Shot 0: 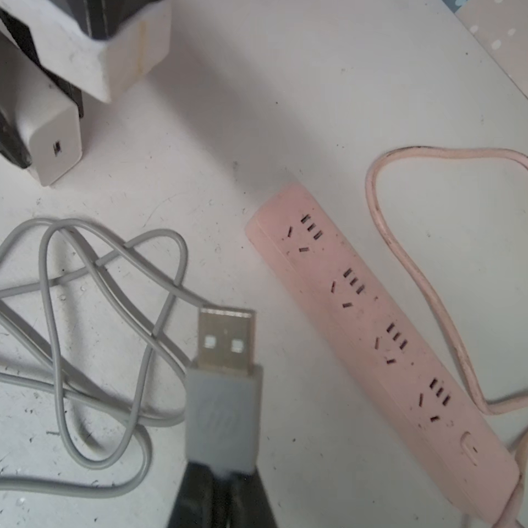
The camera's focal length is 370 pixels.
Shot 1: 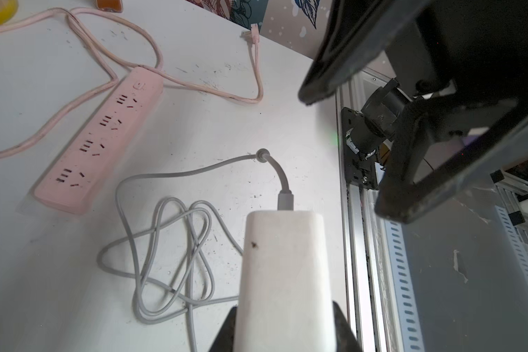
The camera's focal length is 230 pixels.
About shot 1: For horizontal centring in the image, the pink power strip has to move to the right.
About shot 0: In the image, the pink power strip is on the right.
